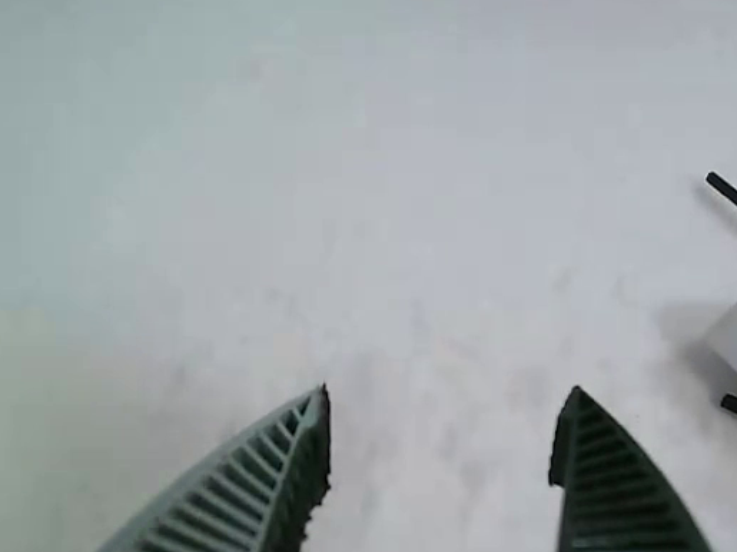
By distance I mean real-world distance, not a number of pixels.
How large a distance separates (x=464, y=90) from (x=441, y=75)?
0.018 metres

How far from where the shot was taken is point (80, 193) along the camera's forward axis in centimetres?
30.1

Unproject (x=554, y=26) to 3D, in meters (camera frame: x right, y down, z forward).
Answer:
(0.104, -0.139, 0.365)

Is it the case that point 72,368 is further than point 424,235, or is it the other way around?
point 424,235

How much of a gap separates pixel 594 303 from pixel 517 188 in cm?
6.8

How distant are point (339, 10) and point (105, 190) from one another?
0.182 meters

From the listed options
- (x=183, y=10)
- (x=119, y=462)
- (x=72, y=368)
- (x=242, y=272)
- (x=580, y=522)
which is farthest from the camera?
(x=183, y=10)

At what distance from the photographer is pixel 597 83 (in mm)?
331

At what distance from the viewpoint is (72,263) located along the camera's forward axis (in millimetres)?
274

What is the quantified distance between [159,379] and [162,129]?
147mm

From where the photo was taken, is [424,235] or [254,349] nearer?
[254,349]

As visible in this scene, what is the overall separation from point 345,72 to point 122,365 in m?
0.197

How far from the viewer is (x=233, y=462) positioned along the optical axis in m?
0.102

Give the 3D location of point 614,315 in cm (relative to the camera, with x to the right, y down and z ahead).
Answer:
(9.2, 1.5, 24.2)

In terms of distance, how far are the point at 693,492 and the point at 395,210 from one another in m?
0.155

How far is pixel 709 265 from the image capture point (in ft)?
0.835

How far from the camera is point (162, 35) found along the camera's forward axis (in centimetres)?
38.3

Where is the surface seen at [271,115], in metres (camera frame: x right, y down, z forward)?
(-0.049, -0.082, 0.330)

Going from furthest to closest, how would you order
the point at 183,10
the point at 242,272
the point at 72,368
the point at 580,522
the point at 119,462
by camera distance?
the point at 183,10
the point at 242,272
the point at 72,368
the point at 119,462
the point at 580,522

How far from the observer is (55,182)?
1.006ft

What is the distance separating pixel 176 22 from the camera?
1.283 feet

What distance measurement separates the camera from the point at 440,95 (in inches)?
13.12

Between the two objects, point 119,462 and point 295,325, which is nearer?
point 119,462
